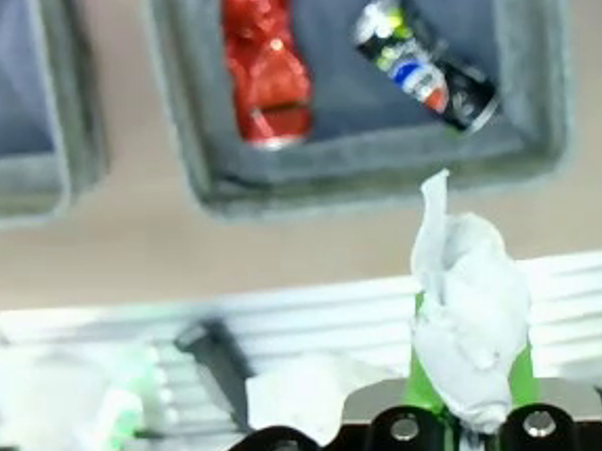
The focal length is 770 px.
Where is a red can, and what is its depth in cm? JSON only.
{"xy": [273, 84], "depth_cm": 55.7}
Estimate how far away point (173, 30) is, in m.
0.541
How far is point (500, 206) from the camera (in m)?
0.639
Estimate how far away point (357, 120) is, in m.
0.608
